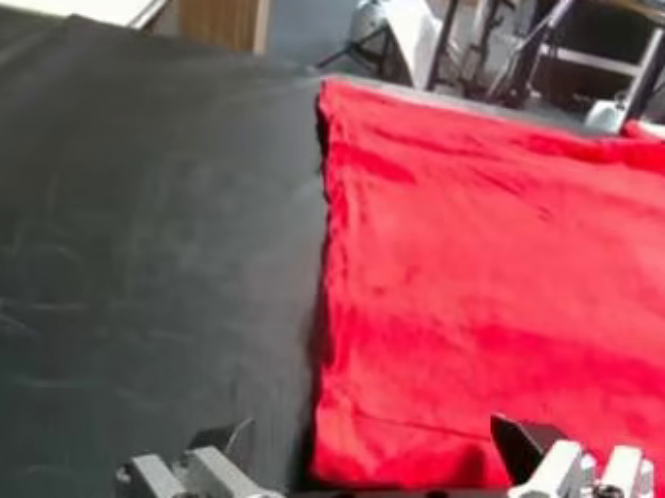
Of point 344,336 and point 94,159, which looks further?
point 94,159

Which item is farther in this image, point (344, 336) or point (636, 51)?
point (636, 51)

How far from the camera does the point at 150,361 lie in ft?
0.79

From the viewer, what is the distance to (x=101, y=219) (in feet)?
1.04

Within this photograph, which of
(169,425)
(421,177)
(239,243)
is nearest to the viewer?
(169,425)

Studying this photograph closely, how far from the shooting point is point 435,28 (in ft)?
11.10

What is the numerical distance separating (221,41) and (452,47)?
2.53m

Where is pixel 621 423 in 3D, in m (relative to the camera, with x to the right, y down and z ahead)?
(0.123, 0.074, 0.264)

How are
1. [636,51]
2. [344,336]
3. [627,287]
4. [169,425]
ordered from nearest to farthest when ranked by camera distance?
1. [169,425]
2. [344,336]
3. [627,287]
4. [636,51]

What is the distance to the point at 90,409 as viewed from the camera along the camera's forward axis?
0.709 ft

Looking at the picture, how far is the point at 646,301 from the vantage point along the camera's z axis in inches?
14.20

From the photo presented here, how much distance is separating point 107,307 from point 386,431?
0.410 feet

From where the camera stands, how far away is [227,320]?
272 millimetres

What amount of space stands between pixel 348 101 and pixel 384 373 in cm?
31.5

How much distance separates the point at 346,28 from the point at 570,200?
4.04m

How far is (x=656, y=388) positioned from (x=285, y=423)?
178mm

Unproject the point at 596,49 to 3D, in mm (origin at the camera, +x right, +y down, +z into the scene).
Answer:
(1580, -1192, 3816)

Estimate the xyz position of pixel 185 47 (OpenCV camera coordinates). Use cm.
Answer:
(-13.0, -17.7, 57.4)

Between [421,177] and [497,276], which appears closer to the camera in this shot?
[497,276]

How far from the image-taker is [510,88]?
7.408 ft

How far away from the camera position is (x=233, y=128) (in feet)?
1.47

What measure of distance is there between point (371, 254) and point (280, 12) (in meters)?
4.19

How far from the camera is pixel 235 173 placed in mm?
394
